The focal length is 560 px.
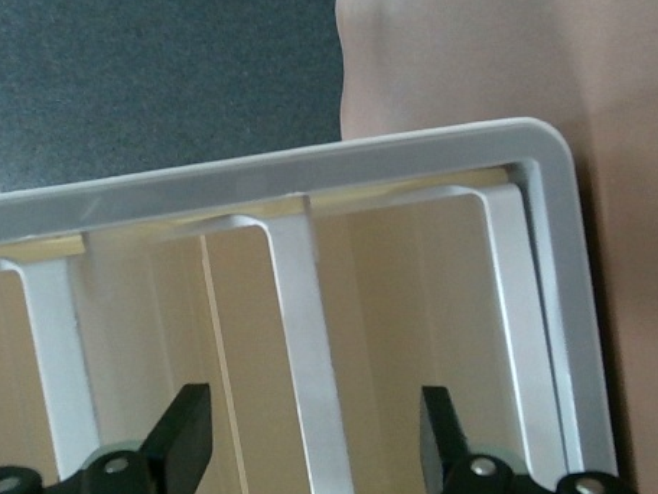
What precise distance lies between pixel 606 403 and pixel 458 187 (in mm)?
80

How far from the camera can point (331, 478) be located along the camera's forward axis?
16.2cm

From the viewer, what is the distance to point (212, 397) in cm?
31.1

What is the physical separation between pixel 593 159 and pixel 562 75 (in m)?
0.030

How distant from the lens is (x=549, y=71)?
180 mm

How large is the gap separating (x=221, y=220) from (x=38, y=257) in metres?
0.049

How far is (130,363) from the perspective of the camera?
189mm

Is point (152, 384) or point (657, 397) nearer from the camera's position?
point (657, 397)

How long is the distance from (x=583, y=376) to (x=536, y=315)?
0.074 feet

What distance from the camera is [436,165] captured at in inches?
6.18

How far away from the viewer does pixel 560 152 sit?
16.3 centimetres

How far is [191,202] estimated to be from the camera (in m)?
0.147

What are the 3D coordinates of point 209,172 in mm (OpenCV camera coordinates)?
(-31, -20, 147)

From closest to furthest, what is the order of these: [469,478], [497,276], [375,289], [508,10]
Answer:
[469,478] → [497,276] → [508,10] → [375,289]

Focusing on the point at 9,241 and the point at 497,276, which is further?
the point at 497,276

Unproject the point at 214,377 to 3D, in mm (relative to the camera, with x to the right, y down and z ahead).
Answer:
(-64, 73, 319)

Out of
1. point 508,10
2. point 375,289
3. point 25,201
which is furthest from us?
point 375,289

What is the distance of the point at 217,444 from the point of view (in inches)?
14.43

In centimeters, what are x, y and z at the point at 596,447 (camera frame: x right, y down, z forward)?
(8.1, 6.0, 16.8)

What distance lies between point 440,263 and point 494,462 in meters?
0.097

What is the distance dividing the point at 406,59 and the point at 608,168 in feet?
0.648

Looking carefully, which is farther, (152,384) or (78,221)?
(152,384)

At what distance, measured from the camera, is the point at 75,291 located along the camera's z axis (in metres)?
0.155
